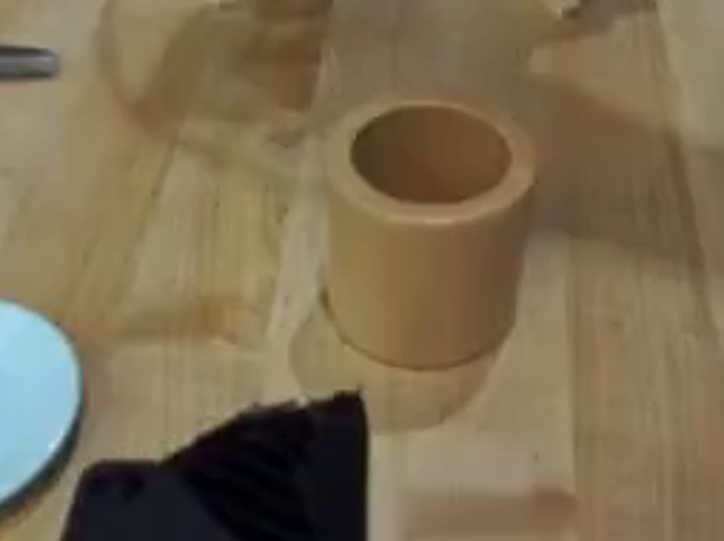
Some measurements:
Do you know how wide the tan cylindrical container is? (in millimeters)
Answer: 53 millimeters
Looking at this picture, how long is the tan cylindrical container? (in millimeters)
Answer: 76 millimeters
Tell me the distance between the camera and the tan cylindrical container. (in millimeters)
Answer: 306 millimeters
